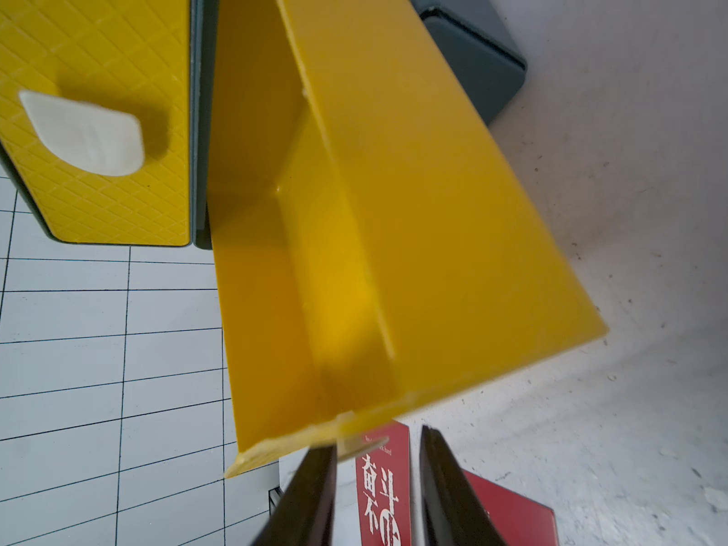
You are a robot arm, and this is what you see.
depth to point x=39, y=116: 12.1 cm
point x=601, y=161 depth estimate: 13.0 cm
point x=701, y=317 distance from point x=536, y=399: 7.5 cm
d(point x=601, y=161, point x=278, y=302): 19.7 cm
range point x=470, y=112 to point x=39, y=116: 15.8 cm
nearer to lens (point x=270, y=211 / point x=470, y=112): point x=470, y=112
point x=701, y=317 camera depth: 10.2 cm
